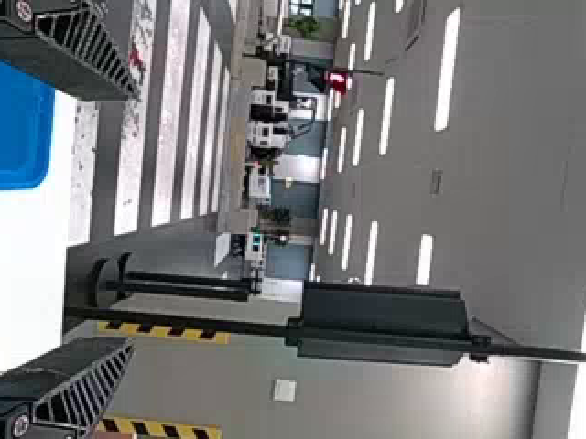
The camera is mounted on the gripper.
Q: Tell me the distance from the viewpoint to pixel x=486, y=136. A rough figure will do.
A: 3.22 m
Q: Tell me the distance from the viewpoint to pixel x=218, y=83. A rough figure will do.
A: 5.19 m
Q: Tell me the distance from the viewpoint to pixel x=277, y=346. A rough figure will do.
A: 2.23 m
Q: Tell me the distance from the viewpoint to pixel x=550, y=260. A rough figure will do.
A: 2.37 m
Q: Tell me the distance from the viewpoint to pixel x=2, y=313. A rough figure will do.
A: 0.38 m
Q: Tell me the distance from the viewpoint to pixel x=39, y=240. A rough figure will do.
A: 0.43 m
